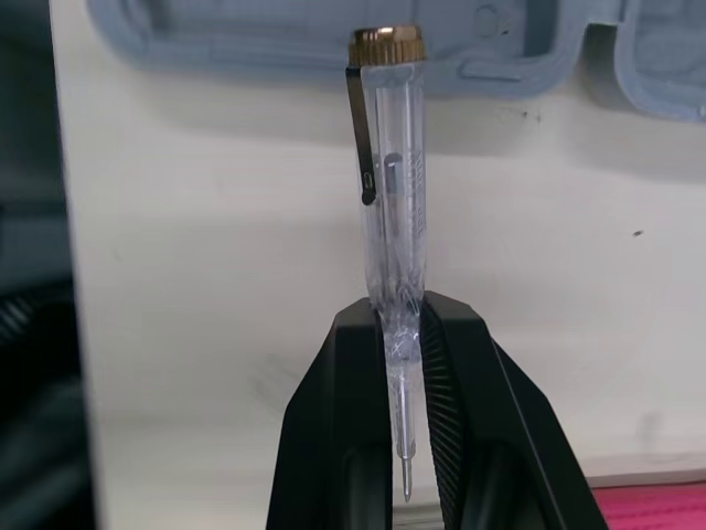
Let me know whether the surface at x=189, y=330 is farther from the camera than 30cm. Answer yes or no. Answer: no
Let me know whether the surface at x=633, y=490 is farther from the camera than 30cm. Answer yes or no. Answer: no
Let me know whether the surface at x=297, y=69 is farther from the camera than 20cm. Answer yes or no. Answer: no
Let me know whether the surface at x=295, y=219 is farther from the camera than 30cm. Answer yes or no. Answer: no
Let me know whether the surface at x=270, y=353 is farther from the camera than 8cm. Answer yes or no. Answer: yes
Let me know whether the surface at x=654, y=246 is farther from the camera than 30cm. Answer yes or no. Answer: no
